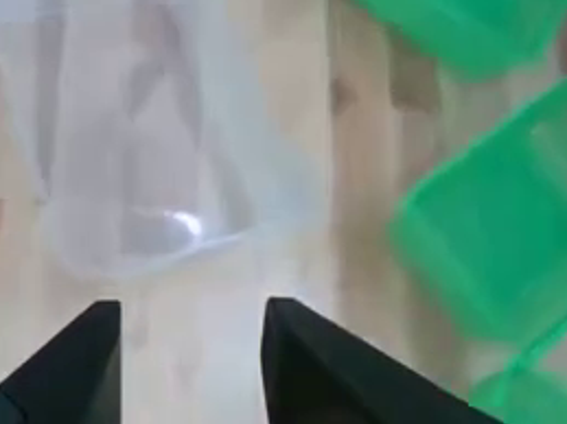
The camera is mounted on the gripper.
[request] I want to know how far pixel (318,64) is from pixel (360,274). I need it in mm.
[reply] 144 mm.
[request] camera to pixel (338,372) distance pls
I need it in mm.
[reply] 82 mm.
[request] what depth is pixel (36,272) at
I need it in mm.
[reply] 396 mm.
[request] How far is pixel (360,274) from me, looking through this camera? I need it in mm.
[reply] 466 mm.
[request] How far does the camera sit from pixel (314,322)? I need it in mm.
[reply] 100 mm.
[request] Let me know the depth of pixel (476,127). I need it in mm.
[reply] 524 mm.
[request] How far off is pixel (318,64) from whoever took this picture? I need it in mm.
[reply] 497 mm.
